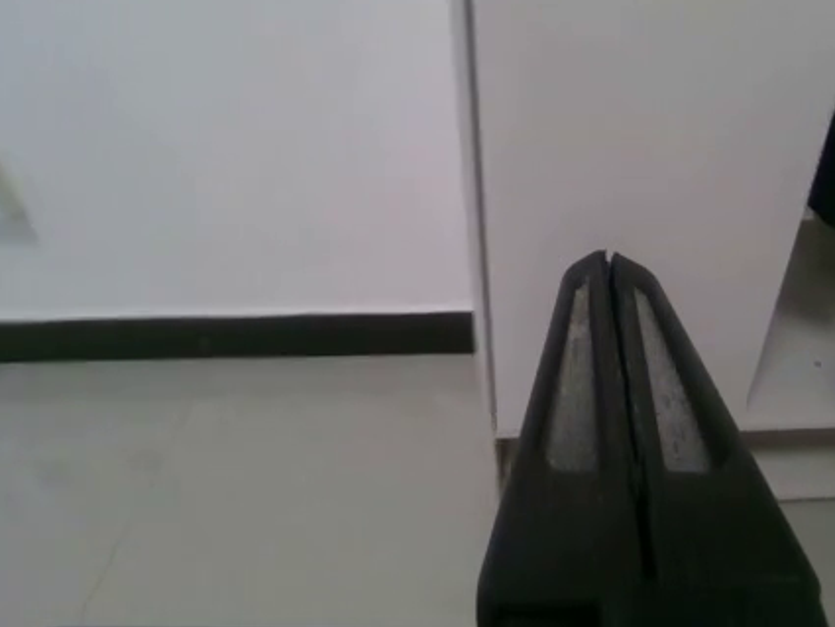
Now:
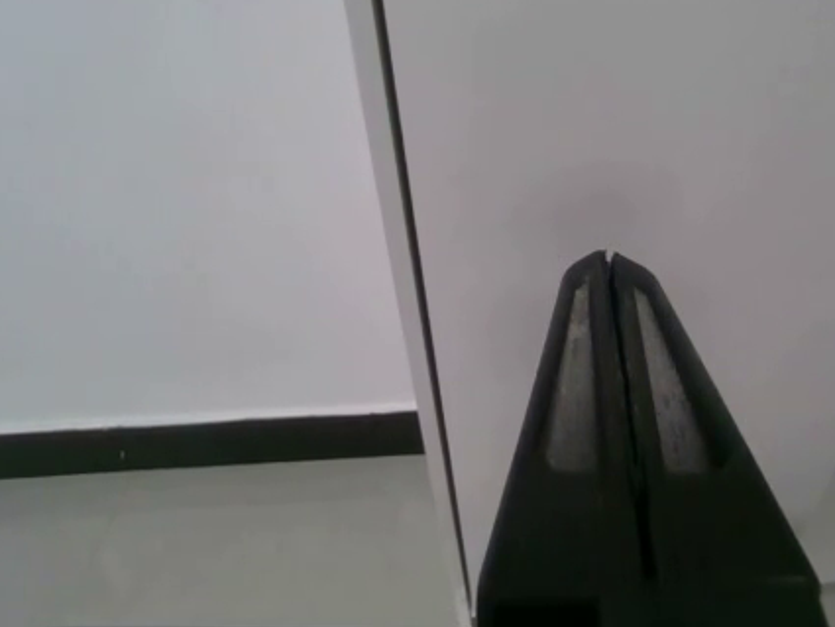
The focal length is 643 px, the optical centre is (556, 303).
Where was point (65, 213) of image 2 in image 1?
[192, 126]
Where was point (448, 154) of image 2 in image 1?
[518, 24]
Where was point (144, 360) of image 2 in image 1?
[236, 257]
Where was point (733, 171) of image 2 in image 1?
[692, 46]
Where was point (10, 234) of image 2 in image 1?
[147, 143]
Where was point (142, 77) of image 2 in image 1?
[264, 16]
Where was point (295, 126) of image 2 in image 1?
[376, 59]
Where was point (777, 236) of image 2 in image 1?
[722, 95]
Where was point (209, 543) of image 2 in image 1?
[282, 411]
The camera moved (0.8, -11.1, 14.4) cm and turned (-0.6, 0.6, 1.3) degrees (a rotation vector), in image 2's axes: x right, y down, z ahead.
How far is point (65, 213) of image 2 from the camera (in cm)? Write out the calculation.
Same point in image 1: (192, 126)
Lens distortion: small
With the camera's turn undone = (192, 126) rotated by (0.6, -0.6, -1.3) degrees = (178, 126)
Parallax in x = 178 - 65 = 113 px
Pixels from centre = 178 - 556 = -378 px
Depth = (focal length * move right - pixels from centre * move ahead) / parallax = (643 * 0.8 - (-378) * 14.4) / 113 = (514.4 - (-5443.2)) / 113 = 5957.6 / 113 = 52.7 cm
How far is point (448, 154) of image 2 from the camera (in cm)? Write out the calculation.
Same point in image 1: (518, 24)
Lens distortion: small
With the camera's turn undone = (518, 24) rotated by (0.6, -0.6, -1.3) degrees = (505, 17)
Parallax in y = 17 - 154 = -137 px
Pixels from centre = 17 - 303 = -286 px
Depth = (focal length * move down - pixels from centre * move ahead) / parallax = (643 * (-11.1) - (-286) * 14.4) / (-137) = (-7137.3 - (-4118.4)) / (-137) = -3018.9 / (-137) = 22.0 cm
